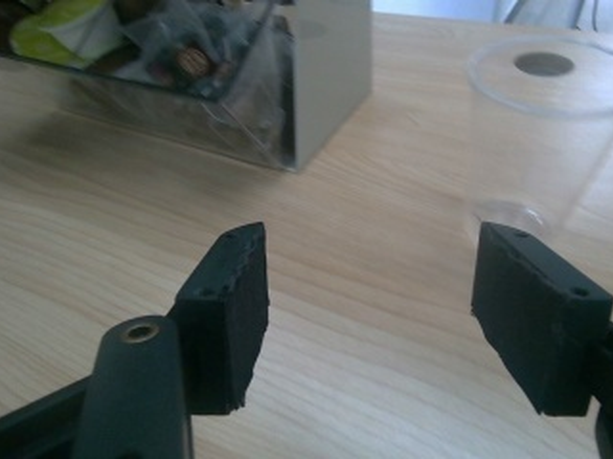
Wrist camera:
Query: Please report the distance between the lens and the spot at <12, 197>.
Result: The spot at <12, 197> sits about 30.8 cm away.
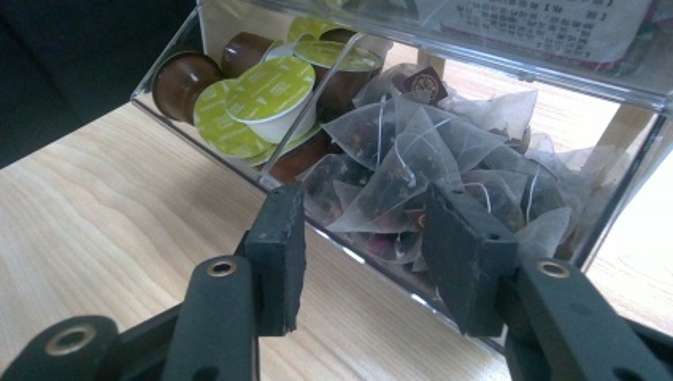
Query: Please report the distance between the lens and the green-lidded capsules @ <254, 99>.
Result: The green-lidded capsules @ <254, 99> sits about 18.9 cm away.
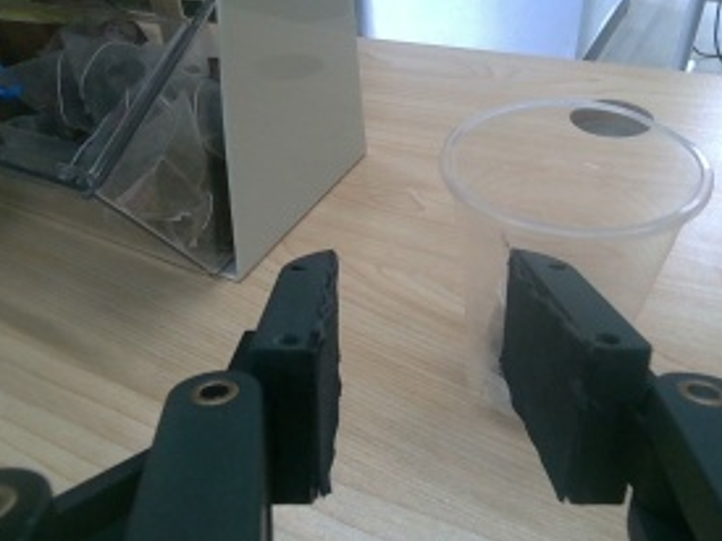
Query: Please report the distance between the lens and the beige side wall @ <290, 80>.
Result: The beige side wall @ <290, 80> sits about 26.0 cm away.
